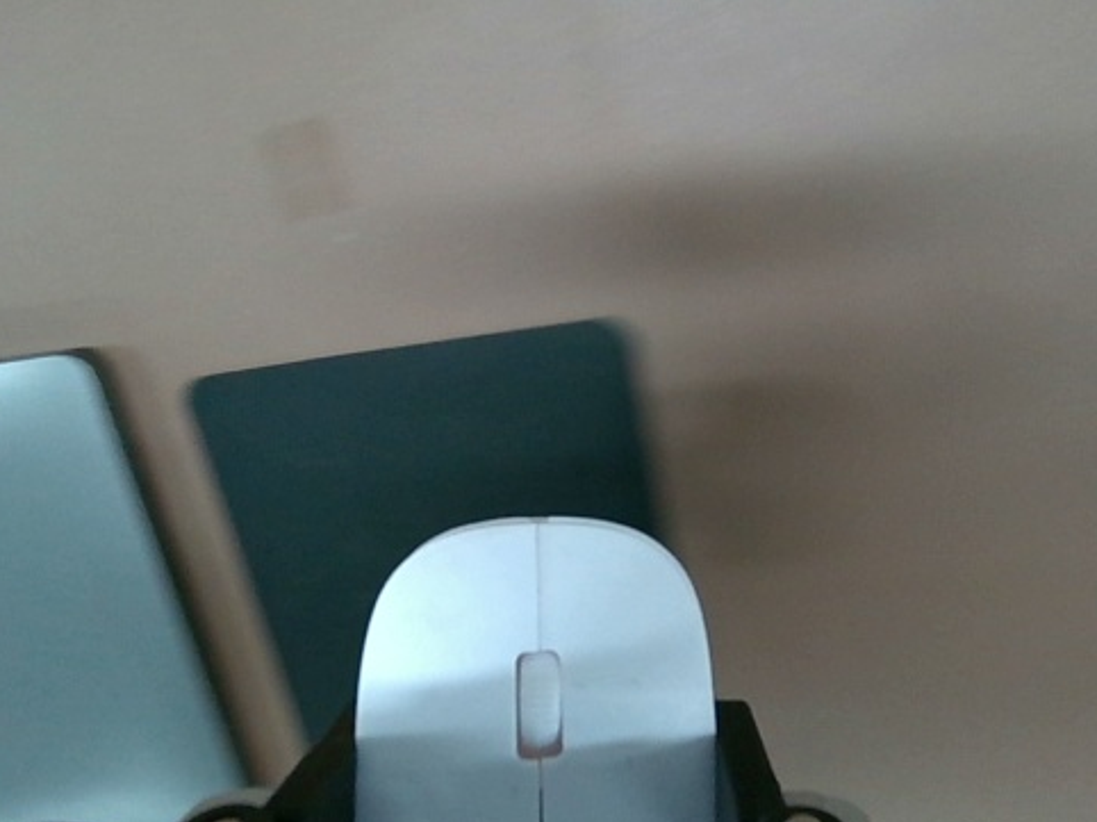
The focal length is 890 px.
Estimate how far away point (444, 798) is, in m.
0.137
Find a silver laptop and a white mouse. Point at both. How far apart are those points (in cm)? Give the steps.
Silver laptop: at (39, 693), depth ≈ 35.5 cm
White mouse: at (535, 695), depth ≈ 14.0 cm
Offset in the image plane ≈ 22.9 cm
Depth offset = 35.5 − 14.0 = 21.5 cm
Total distance = √(offset in the image plane² + depth offset²) = √(22.9² + 21.5²) = 31.4 cm
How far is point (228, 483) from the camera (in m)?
0.326
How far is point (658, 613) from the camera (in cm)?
14.5
